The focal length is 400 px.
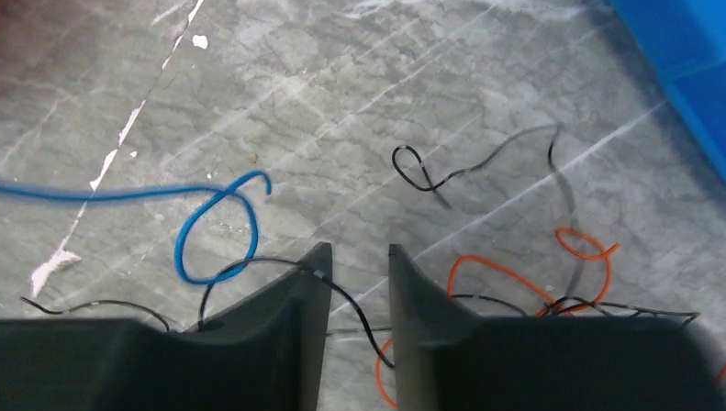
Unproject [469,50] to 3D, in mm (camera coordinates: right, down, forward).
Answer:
(48, -70, 178)

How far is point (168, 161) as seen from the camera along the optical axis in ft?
0.62

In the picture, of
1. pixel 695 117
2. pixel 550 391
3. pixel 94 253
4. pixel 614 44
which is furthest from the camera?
pixel 94 253

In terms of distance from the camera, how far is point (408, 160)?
0.611ft

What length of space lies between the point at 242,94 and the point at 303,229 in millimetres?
68

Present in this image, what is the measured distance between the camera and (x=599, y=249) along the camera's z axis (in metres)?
0.19

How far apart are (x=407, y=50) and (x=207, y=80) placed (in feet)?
0.30

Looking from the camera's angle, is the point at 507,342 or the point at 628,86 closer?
the point at 507,342

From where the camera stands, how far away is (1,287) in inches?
7.92

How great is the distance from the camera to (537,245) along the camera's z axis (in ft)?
0.63

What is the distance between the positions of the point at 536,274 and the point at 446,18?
128mm

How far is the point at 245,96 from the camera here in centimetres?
18.3

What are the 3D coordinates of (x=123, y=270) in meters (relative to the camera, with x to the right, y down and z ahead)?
(-0.118, 0.032, 0.198)

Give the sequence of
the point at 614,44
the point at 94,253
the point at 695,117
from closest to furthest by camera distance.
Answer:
the point at 695,117 < the point at 614,44 < the point at 94,253

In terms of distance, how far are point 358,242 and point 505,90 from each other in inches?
3.88

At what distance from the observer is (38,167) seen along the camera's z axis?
191 mm

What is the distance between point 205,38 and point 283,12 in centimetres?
3.7

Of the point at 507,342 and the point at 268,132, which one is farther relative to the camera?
the point at 268,132

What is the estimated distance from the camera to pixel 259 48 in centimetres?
18.0

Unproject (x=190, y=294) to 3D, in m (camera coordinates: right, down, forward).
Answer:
(-0.086, 0.044, 0.200)

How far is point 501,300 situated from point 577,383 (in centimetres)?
17.8

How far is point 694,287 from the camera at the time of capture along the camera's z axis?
193mm

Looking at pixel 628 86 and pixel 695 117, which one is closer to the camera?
pixel 695 117
